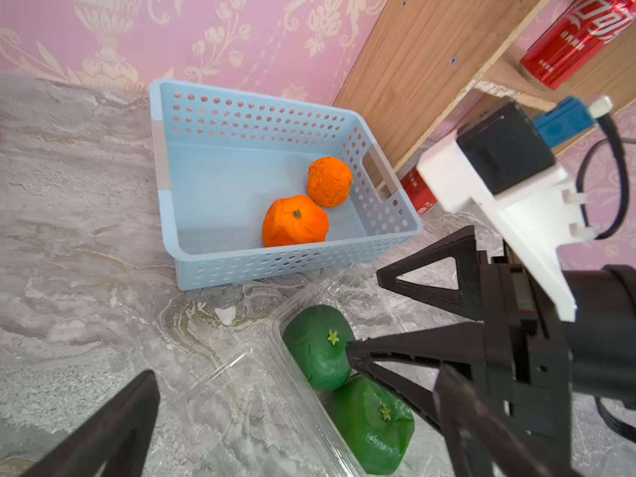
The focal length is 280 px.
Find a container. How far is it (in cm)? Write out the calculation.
Pixel: (601, 14)
Opposite edges: (563, 13), (597, 52)
Apparent size = sqrt((597 - 563)^2 + (52 - 13)^2) = 52 px
Physical size ≈ 6.5 cm
Distance from the camera = focal length * physical size / apparent size = 280 * 6.5 / 52 = 35.0 cm
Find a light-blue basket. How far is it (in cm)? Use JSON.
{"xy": [243, 144], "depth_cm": 40.6}
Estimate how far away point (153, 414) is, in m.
0.092
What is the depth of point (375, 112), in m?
0.454
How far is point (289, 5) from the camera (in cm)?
39.2
